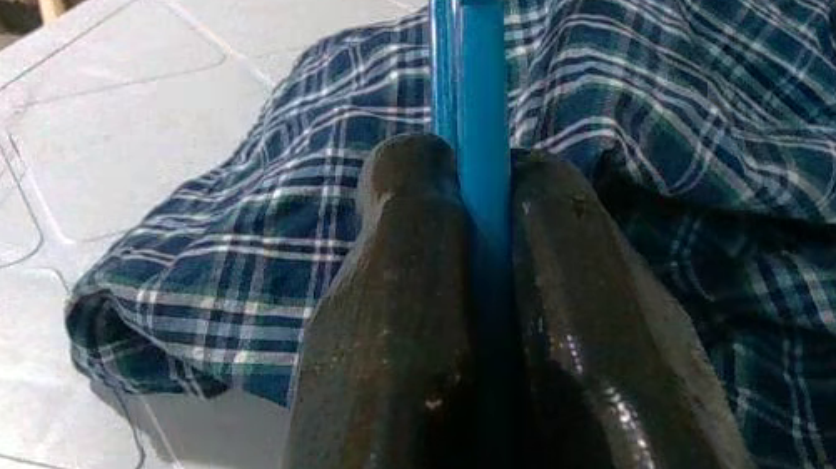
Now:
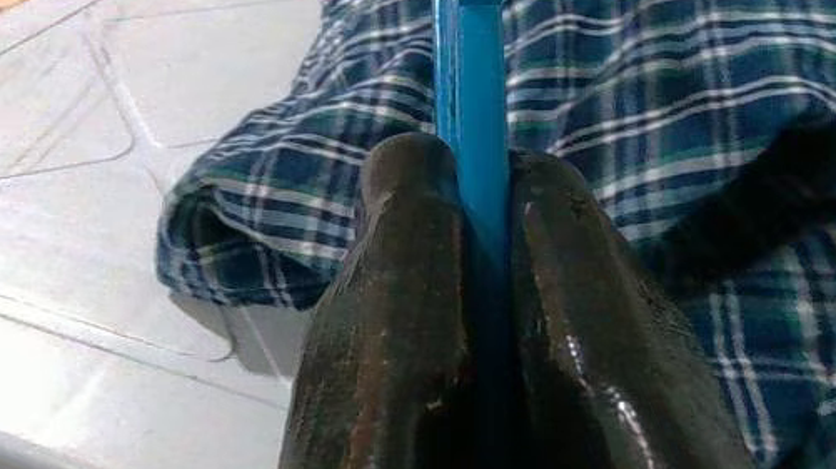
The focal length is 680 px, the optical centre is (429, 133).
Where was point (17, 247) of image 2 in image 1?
out of view
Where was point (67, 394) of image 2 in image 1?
out of view
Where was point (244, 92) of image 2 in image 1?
[160, 176]
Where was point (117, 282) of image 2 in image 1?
[20, 401]
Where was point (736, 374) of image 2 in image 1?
hidden
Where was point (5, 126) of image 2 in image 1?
out of view
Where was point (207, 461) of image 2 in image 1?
out of view
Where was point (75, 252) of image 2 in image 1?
out of view
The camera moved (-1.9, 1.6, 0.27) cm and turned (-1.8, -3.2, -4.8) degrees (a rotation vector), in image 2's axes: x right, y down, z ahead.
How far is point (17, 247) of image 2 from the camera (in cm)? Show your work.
Match in image 1: out of view, so can't triangulate
Estimated depth ≈ 19.6 cm
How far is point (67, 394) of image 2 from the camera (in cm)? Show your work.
Match in image 1: out of view, so can't triangulate
Estimated depth ≈ 15.8 cm
